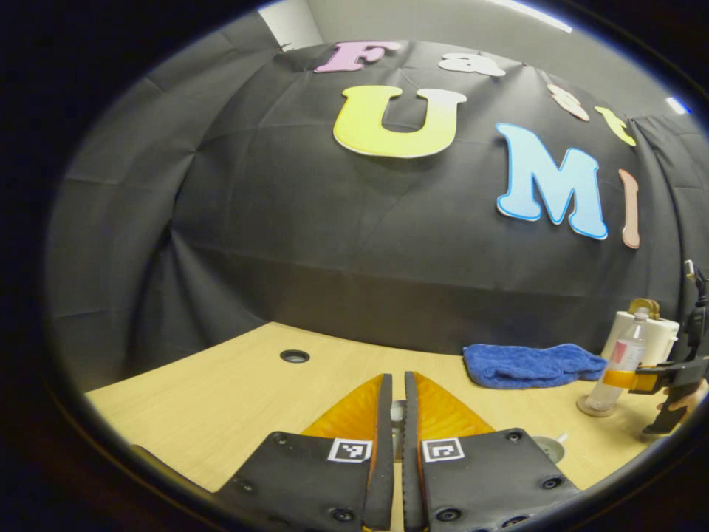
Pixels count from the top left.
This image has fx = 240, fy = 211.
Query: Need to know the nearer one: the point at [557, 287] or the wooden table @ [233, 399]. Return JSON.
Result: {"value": "wooden table @ [233, 399]"}
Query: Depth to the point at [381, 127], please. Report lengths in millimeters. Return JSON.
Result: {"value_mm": 518}
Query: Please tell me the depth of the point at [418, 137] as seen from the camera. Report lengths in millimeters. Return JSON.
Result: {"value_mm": 492}
